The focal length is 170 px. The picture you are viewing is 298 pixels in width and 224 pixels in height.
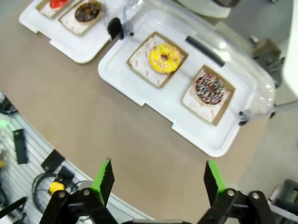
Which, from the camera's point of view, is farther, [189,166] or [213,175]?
[189,166]

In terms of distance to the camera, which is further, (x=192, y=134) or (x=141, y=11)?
(x=192, y=134)

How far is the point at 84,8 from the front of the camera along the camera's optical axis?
0.475 meters

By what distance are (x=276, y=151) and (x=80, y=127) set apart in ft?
5.231

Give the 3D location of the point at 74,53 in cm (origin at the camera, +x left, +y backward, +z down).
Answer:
(23.8, -47.6, -20.0)

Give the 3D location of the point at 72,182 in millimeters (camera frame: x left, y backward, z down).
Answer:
(297, -565, 253)

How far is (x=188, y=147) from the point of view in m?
0.486

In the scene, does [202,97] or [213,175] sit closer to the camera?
[213,175]

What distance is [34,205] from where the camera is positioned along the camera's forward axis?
52.6 centimetres

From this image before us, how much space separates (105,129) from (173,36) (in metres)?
0.363

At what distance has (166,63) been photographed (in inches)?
18.26

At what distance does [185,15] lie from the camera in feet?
1.114

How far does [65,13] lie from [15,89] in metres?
0.329

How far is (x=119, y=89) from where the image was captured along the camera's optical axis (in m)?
0.459

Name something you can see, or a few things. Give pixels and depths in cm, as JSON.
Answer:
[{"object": "sprinkled chocolate donut", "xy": [209, 89], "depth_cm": 46.6}, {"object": "yellow donut", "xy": [164, 58], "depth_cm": 47.3}]

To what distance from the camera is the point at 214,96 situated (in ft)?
1.527

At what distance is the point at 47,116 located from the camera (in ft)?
1.513

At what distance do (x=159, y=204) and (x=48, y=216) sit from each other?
45.5 centimetres
